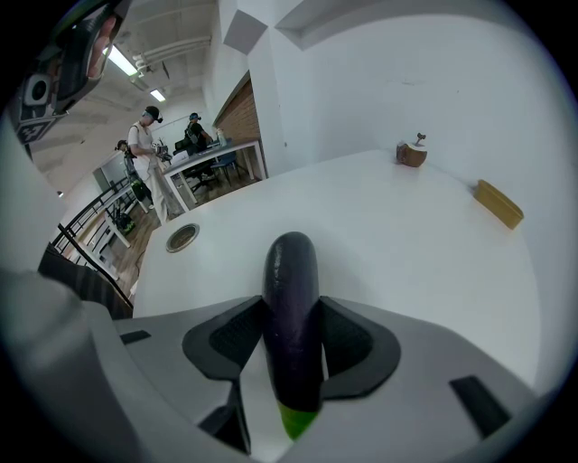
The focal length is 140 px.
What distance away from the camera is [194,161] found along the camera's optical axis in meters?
1.28

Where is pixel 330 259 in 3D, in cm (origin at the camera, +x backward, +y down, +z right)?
(-14.1, 3.3, 4.4)

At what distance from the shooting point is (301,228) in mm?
182

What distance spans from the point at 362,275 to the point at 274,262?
89 mm

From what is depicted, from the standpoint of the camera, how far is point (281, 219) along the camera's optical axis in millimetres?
202

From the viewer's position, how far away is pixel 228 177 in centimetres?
275.8

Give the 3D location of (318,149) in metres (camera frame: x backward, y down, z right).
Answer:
(-0.825, -0.531, 0.186)

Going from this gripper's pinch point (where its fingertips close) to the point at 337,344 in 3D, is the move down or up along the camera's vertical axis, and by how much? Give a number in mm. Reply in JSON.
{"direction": "down", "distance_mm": 23}

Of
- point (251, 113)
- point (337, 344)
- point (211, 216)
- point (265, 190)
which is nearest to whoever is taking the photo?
point (337, 344)

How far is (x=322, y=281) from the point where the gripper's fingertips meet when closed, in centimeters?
4.2

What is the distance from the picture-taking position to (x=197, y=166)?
7.624 feet

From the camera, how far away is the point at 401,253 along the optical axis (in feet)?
0.43

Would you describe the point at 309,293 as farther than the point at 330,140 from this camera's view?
No

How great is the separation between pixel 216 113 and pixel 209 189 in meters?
2.29

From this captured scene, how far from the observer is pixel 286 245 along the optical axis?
0.372 ft

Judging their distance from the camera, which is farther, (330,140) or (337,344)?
(330,140)

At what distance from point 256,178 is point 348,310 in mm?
2864

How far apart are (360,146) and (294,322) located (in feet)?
2.48

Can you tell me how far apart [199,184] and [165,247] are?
320.5 cm

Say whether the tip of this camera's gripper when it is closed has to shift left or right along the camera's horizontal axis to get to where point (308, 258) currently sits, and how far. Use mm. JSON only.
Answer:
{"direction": "right", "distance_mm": 22}

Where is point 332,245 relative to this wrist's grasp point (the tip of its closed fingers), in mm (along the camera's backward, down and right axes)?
(-49, -34, 57)

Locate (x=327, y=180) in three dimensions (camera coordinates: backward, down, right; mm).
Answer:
(-284, -107, 81)

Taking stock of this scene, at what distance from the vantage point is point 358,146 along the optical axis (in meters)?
0.57

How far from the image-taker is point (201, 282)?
0.13m

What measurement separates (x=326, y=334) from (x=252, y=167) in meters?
2.94

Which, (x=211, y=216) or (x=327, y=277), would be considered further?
(x=211, y=216)

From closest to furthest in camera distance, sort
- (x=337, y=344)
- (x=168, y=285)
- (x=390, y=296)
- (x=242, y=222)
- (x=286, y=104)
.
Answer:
(x=337, y=344)
(x=390, y=296)
(x=168, y=285)
(x=242, y=222)
(x=286, y=104)
